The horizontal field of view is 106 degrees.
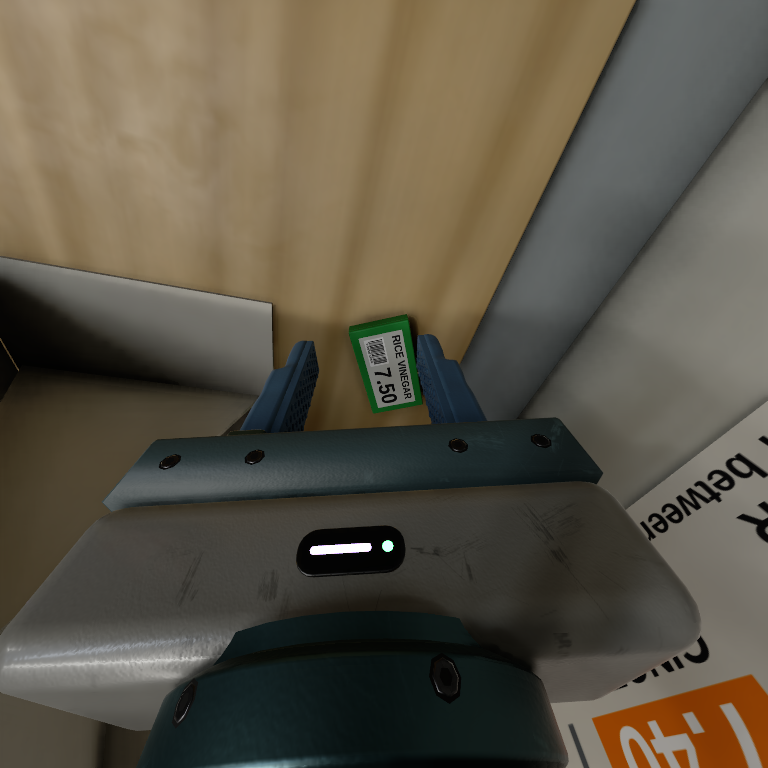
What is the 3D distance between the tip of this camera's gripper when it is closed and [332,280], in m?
0.07

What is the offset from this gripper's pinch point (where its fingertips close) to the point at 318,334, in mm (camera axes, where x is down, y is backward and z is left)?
(-20, -56, 40)

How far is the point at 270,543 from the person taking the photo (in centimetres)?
5.3

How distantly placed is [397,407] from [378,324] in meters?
0.08

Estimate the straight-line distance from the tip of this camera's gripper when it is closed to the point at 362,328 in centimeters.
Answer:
5.0

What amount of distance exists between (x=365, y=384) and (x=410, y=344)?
4.9 cm

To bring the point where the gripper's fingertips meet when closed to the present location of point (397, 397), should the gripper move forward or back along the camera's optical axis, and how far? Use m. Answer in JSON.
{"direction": "forward", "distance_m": 0.077}

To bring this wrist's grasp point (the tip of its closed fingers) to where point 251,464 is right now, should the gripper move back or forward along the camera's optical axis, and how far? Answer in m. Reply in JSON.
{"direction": "back", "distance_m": 0.093}

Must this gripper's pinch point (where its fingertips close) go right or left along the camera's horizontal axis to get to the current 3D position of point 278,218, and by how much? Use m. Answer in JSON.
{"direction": "left", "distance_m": 0.055}

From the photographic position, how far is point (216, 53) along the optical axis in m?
0.14

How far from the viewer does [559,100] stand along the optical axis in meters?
0.15

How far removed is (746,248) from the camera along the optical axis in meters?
0.15

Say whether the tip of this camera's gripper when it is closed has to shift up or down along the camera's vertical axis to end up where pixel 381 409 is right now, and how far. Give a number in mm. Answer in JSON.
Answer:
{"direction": "down", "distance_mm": 39}

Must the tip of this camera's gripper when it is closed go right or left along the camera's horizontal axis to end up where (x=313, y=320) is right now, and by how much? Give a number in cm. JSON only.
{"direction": "left", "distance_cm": 4.2}

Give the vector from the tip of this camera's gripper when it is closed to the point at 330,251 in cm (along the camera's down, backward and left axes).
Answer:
(-6.9, -2.4, 2.5)

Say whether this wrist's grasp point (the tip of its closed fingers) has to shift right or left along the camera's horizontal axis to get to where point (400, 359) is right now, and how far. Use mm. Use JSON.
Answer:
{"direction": "right", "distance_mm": 22}

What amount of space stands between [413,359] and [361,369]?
0.134 ft

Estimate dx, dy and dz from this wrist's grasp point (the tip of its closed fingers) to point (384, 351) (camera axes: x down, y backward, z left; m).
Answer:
(-0.007, -0.053, -0.010)

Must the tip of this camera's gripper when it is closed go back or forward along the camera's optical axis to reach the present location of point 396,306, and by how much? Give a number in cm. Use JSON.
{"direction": "forward", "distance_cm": 4.7}

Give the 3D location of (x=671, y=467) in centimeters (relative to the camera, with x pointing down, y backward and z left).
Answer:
(4.7, -16.2, -16.1)
